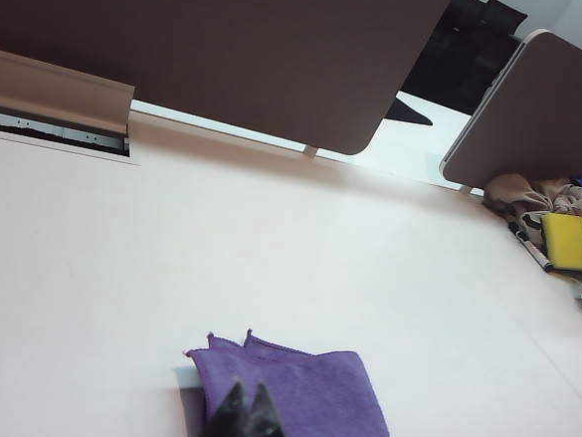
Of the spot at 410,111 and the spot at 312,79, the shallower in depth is the spot at 312,79.
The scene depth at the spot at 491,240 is 839 mm.
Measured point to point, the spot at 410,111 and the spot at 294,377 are 1192 mm apart.
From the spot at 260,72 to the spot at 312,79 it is 87 mm.
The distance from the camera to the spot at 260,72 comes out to 684 mm.
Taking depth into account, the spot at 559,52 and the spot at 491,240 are 359 mm apart.
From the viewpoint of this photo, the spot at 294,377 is 375 mm away.
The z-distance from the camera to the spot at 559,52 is 815 mm.
